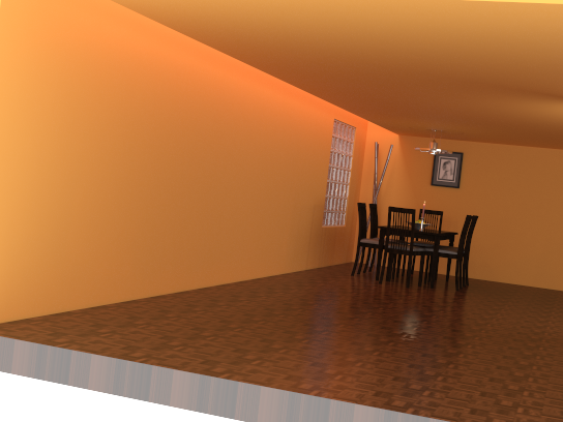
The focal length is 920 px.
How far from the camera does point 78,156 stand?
209 inches

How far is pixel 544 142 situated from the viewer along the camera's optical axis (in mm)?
10451

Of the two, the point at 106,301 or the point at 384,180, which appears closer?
the point at 106,301

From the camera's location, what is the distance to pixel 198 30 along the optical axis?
5.27m

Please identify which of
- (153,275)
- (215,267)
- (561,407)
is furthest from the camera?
(215,267)

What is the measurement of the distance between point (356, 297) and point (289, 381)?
381cm

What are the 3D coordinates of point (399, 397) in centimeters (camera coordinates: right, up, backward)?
(52, -83, -410)

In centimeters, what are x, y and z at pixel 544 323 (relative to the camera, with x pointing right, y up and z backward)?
(217, -92, -762)

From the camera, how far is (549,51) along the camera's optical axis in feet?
15.4

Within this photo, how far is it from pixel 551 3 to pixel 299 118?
5642 mm

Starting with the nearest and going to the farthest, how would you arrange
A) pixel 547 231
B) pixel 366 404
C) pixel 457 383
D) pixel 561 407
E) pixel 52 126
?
pixel 366 404 < pixel 561 407 < pixel 457 383 < pixel 52 126 < pixel 547 231

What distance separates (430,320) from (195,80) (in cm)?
251

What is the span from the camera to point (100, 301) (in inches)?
227

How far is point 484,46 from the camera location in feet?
15.6

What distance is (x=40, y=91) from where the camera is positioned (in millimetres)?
4863

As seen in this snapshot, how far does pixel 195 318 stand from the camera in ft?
18.7

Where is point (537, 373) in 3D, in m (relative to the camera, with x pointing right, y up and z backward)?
(1.42, -0.90, -5.13)

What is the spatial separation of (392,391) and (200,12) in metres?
2.12

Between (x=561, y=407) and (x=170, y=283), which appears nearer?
(x=561, y=407)

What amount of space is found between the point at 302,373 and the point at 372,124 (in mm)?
7957

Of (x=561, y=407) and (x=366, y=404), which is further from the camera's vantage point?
(x=561, y=407)

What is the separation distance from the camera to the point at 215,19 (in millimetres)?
4827

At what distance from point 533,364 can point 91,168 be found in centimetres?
286
